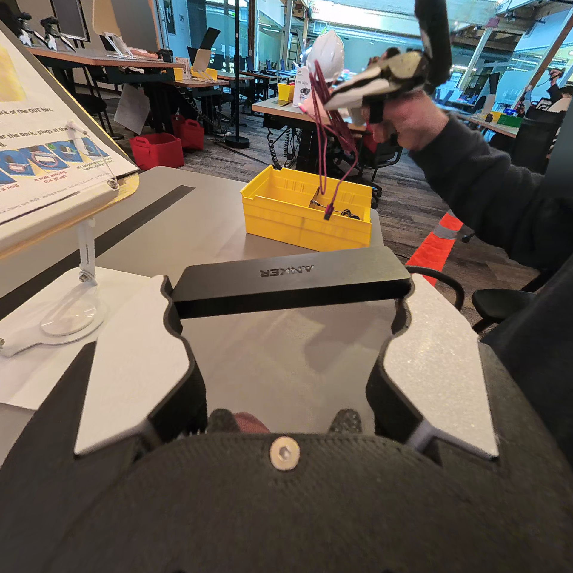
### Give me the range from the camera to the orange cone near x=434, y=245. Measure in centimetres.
135.5 centimetres.

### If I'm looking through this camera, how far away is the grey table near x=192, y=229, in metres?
0.563 metres.

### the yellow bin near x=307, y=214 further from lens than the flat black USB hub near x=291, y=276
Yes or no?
Yes.

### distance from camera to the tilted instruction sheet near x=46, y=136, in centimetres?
27.0 centimetres.

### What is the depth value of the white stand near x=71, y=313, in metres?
0.347 metres.

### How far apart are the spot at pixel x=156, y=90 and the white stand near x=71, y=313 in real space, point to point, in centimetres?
330.8 centimetres.

